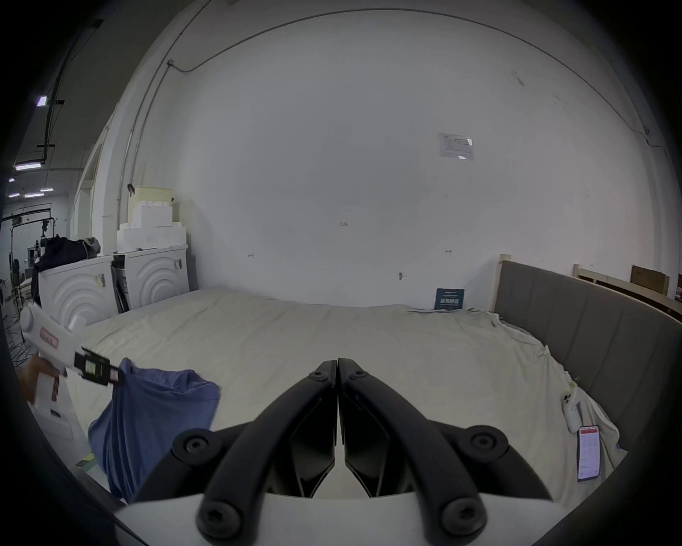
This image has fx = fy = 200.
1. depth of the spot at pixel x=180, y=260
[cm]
About 122 cm from the camera.
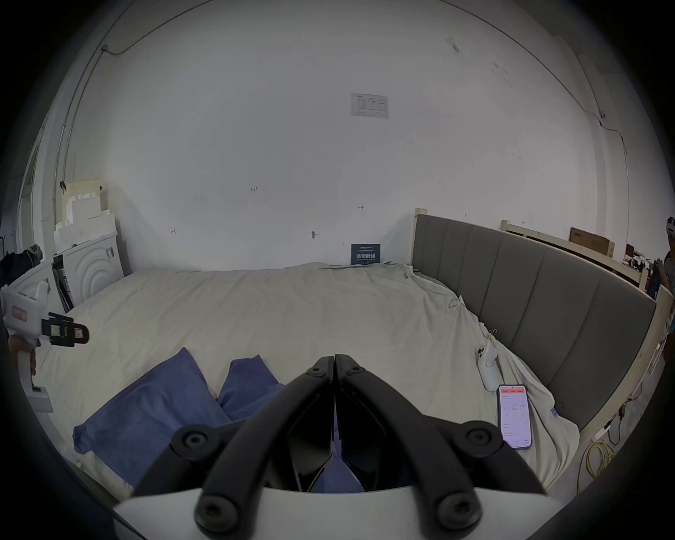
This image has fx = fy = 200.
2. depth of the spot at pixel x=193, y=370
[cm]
About 36 cm from the camera.
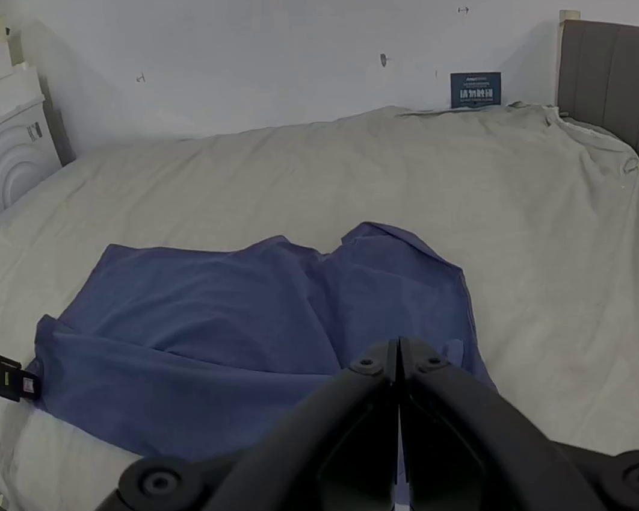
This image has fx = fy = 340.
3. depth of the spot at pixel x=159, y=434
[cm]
About 32 cm from the camera.
